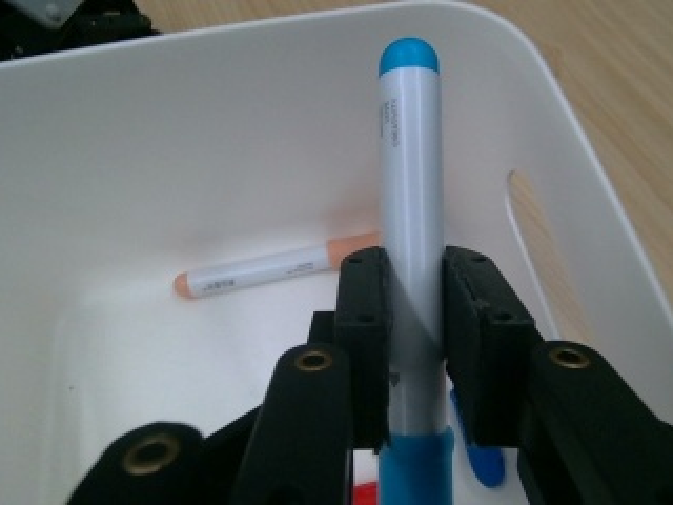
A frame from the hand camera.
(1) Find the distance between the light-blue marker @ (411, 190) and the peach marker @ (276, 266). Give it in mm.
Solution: Around 166 millimeters
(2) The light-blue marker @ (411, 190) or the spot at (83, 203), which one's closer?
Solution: The light-blue marker @ (411, 190)
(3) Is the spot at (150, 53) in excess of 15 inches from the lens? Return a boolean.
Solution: False
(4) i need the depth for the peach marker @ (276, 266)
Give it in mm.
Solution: Around 260 millimeters
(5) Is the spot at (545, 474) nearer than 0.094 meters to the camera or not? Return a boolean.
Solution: True
